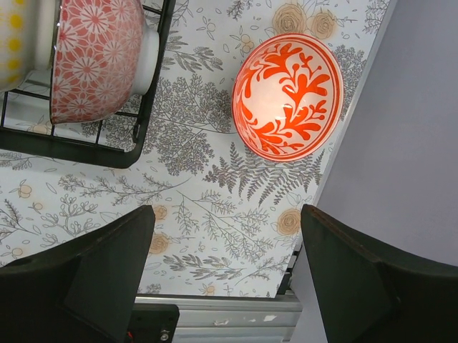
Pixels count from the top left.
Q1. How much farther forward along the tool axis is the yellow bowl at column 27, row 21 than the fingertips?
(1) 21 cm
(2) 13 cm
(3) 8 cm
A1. 3

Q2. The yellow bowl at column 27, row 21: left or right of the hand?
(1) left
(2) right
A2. 1

